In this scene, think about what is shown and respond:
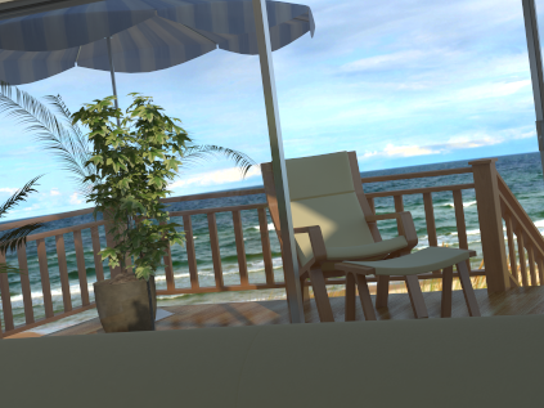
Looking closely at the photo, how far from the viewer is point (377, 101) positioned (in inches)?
461

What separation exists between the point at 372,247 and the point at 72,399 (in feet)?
11.8

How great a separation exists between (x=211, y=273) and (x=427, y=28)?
648 cm

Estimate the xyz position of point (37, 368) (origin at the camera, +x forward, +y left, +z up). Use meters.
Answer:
(3.14, 0.63, -0.44)

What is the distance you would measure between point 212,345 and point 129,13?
320 centimetres

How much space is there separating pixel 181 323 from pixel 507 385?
11.5ft

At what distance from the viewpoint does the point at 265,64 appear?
215 inches

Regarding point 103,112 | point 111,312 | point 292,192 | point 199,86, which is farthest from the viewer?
point 292,192

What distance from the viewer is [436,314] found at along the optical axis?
21.5 feet

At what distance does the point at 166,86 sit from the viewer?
5.74 m

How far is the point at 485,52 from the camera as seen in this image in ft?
37.6

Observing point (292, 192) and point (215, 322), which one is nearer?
point (215, 322)

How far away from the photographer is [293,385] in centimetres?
274

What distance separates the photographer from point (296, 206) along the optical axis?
7.00 meters

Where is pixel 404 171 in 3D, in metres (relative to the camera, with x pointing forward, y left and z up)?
(11.72, -1.37, 0.33)

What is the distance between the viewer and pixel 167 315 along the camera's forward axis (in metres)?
5.88

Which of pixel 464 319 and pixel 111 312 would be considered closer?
pixel 464 319

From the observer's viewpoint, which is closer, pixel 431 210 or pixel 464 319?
pixel 464 319

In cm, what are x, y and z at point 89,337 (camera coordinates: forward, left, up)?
(318, 50, -36)

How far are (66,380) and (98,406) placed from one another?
0.14m

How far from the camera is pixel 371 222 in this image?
7058mm

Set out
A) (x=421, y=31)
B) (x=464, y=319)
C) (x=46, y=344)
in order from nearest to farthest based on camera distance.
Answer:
(x=464, y=319) < (x=46, y=344) < (x=421, y=31)

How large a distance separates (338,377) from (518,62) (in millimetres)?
9157
